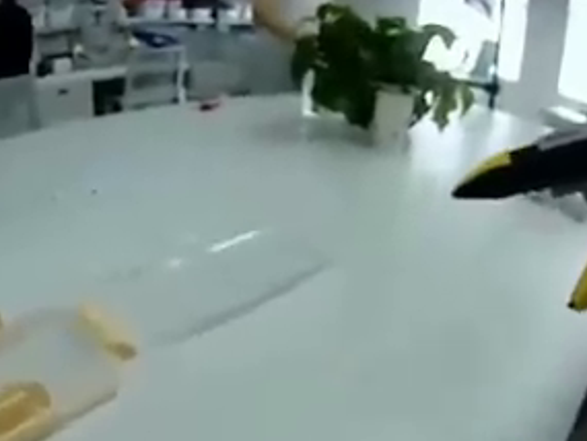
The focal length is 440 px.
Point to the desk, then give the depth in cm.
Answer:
[297,413], 23.9 cm

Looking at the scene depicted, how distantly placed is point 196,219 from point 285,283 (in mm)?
159

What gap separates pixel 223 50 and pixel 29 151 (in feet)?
7.802

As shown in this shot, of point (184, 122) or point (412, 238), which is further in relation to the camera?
point (184, 122)

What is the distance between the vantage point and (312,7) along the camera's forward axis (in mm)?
1526

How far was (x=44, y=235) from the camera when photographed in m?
0.428

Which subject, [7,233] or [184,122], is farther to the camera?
[184,122]

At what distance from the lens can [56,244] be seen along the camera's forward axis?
0.413 meters

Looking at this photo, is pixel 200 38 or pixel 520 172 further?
pixel 200 38

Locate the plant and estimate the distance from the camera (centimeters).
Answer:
(384,62), 78.3 centimeters

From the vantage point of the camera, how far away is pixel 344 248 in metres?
0.439

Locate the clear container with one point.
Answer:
(1,398)

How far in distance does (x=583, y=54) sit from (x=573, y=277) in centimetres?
528.0

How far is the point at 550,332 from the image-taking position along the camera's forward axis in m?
0.326

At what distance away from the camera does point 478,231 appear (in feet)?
1.678

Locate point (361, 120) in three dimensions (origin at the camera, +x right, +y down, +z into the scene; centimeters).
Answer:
(13.4, -20.2, 85.4)

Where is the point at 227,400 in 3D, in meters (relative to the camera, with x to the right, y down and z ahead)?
(-0.040, 0.107, 0.244)

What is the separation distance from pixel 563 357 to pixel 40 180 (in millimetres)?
706

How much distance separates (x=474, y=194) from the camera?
273 mm

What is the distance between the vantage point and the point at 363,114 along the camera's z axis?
0.846 metres
